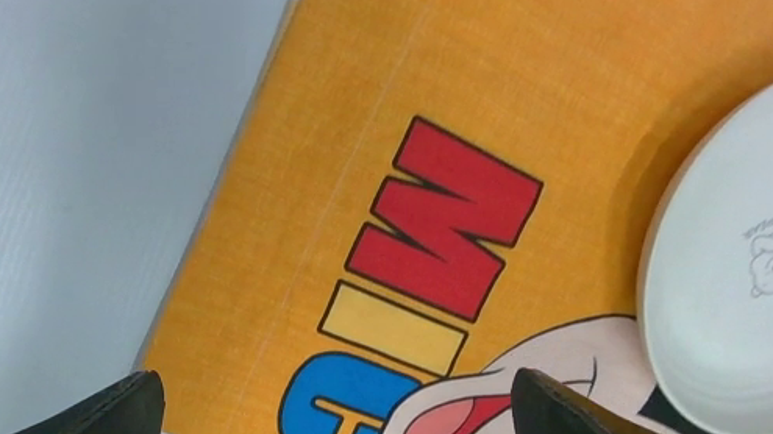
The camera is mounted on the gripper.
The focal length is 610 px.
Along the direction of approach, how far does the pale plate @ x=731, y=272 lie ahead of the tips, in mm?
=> 141 millimeters.
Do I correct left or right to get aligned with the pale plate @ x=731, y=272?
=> Right.
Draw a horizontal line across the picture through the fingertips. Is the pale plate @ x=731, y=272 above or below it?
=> Above.
